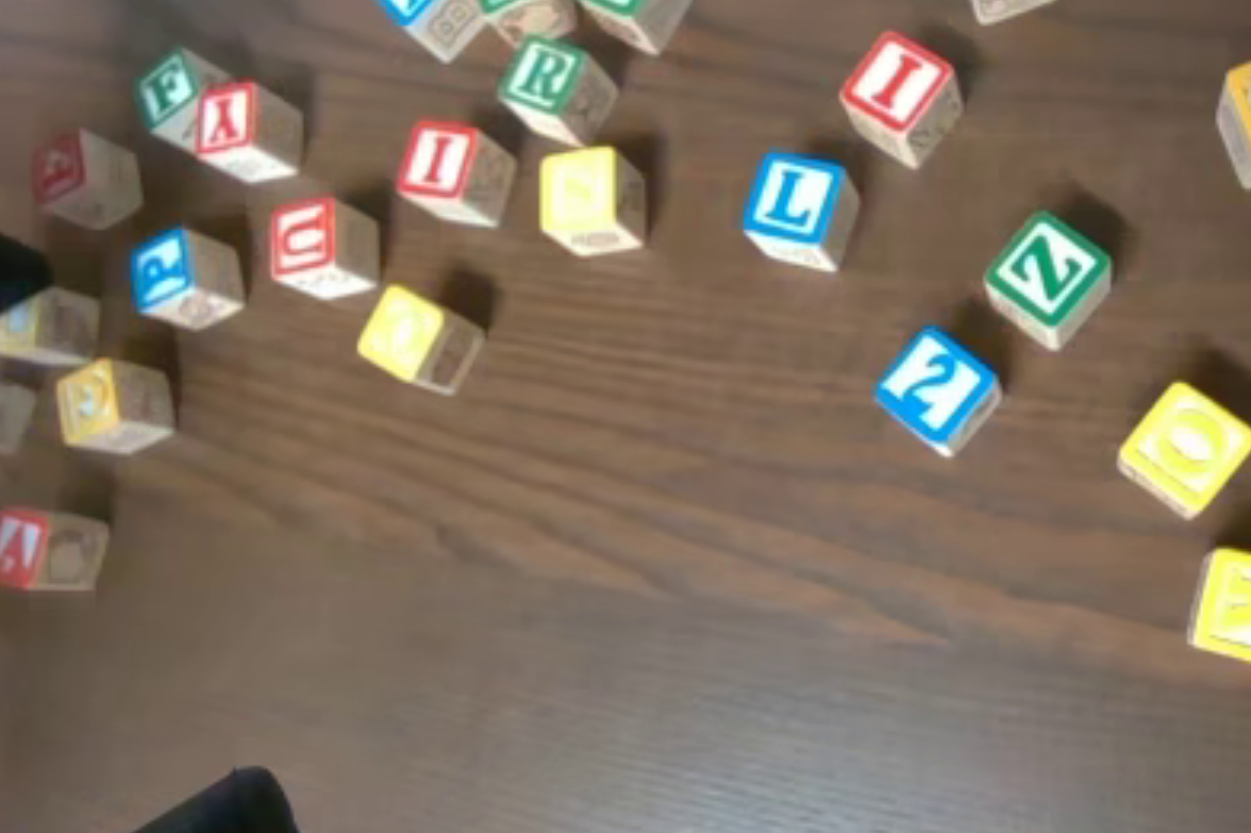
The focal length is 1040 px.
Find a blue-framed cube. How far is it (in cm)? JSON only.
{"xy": [939, 387], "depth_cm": 33.5}
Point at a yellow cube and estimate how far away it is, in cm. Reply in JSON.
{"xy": [1188, 445], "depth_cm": 31.3}
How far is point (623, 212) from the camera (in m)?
0.386
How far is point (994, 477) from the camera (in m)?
0.356
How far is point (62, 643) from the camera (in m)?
0.461
